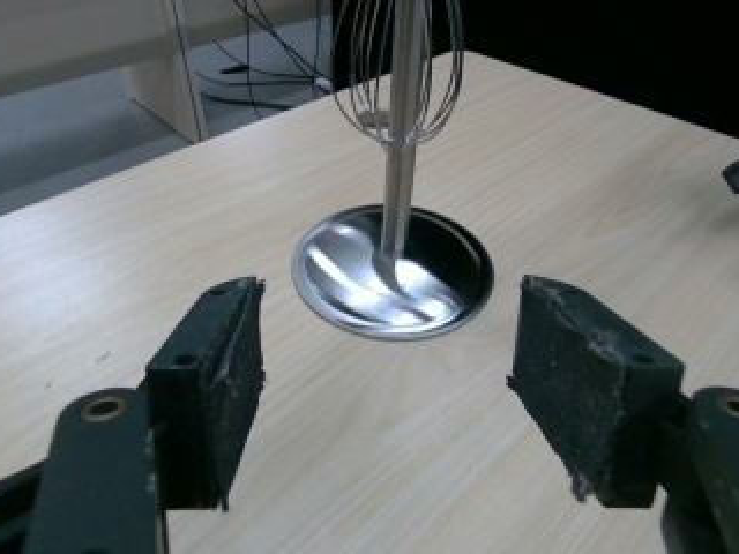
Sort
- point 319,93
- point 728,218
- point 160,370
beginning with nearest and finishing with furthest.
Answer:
point 160,370, point 728,218, point 319,93

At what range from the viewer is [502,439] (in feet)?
0.91

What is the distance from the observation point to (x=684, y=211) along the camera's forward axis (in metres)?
0.45

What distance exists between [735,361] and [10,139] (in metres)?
2.20

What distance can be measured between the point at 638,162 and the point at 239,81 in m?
2.05

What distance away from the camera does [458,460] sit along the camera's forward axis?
10.48 inches

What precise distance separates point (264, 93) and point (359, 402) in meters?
2.09

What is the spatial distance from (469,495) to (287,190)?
0.30m

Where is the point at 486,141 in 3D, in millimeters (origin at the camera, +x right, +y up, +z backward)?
(121, 140, -526)

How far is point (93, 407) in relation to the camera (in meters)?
0.07

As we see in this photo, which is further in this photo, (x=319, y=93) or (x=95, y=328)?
(x=319, y=93)

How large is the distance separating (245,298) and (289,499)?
0.617 feet

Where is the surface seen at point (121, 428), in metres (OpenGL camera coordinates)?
(-0.031, -0.019, -0.062)

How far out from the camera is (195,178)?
45.9 cm

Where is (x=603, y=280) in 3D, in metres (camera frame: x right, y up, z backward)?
(0.172, -0.003, -0.376)

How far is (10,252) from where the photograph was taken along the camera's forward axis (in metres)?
0.37

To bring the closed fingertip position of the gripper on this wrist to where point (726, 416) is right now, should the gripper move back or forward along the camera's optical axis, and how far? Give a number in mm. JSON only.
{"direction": "back", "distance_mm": 49}

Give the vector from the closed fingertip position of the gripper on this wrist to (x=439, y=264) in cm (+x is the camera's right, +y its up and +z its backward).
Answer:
(4.7, 1.7, -26.0)

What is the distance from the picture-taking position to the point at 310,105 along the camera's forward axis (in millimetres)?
582

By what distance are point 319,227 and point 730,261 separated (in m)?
0.32

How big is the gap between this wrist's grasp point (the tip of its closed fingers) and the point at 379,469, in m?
0.17

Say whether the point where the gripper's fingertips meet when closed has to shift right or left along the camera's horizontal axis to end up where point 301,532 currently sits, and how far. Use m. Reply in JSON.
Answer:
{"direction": "left", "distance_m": 0.037}

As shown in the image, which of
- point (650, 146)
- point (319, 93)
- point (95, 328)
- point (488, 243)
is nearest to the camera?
point (95, 328)

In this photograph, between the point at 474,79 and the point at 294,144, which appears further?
the point at 474,79

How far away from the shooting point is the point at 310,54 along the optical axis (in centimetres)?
233.6

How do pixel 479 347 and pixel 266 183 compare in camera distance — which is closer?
pixel 479 347

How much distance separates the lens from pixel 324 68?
226.0cm
